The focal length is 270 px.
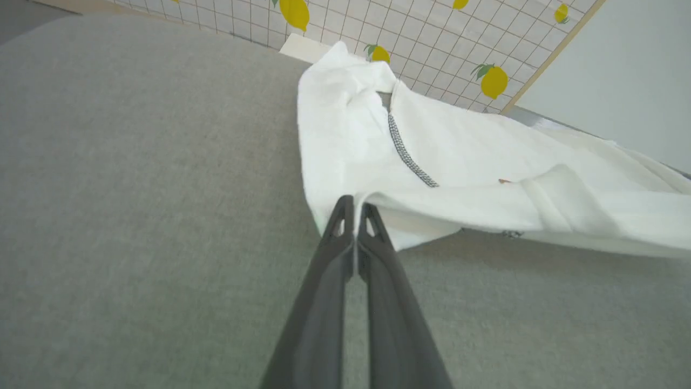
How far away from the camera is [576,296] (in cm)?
19.0

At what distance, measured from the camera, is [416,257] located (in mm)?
176

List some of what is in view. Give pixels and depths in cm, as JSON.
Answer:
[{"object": "garment", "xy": [486, 157], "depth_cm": 26.1}]

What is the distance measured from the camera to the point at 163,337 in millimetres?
120

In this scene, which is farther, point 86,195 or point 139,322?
point 86,195

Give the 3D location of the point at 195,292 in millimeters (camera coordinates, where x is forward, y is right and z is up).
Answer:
(134, -75, -55)

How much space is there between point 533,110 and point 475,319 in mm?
1168

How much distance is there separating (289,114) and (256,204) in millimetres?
96

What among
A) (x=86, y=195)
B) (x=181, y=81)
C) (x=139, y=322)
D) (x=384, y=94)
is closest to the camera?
(x=139, y=322)

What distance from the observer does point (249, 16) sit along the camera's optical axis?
731mm

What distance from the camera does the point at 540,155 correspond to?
0.28 meters

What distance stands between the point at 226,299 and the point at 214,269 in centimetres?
1.8

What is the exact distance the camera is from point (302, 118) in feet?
0.70

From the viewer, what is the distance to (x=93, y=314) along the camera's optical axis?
4.65 inches

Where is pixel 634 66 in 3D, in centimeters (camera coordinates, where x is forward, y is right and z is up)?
(84.5, 99.6, 40.4)

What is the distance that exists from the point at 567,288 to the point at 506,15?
2.319 ft

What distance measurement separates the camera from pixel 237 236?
0.16 m

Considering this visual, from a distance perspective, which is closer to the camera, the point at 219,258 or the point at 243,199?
the point at 219,258
